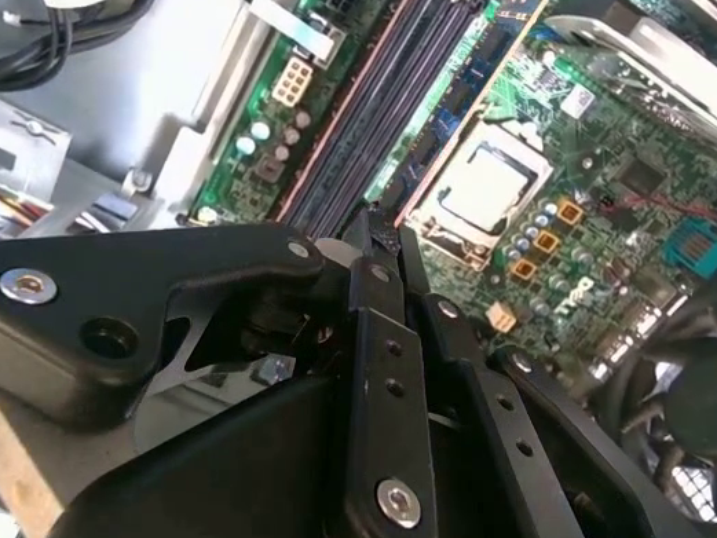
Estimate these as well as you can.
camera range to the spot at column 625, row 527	8.5 centimetres.
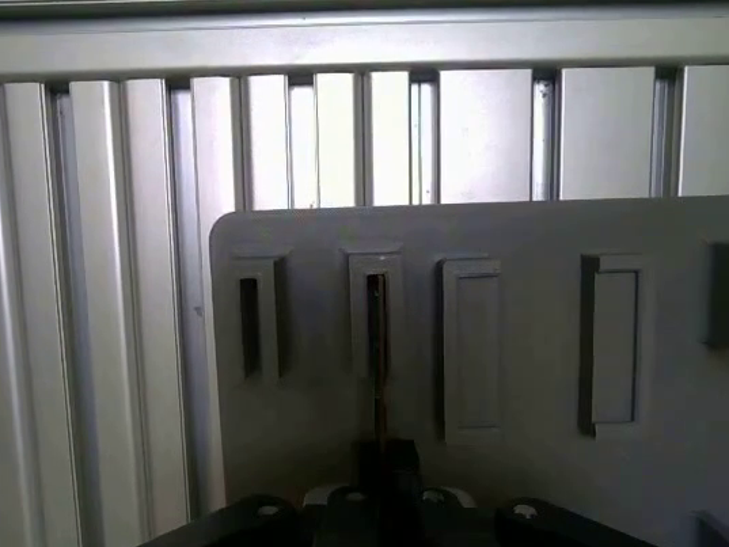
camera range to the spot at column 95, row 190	17.5 centimetres.
